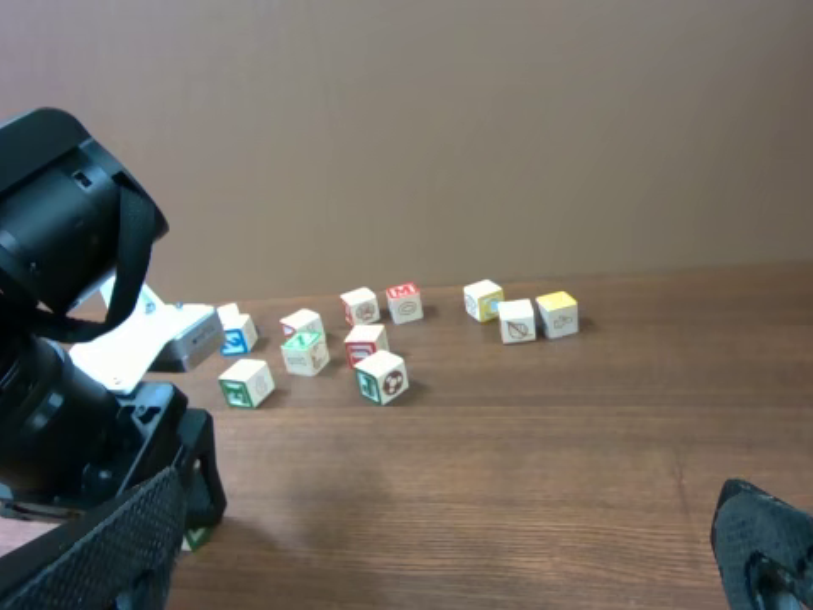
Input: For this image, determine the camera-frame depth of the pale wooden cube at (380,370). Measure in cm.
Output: Roughly 44.3 centimeters.
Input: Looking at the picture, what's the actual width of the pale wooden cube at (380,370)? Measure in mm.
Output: About 42 millimeters.
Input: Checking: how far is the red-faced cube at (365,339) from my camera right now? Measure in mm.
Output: Somewhere near 490 millimeters.
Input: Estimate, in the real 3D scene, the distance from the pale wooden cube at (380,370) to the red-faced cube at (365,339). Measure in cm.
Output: Around 5.5 centimeters.
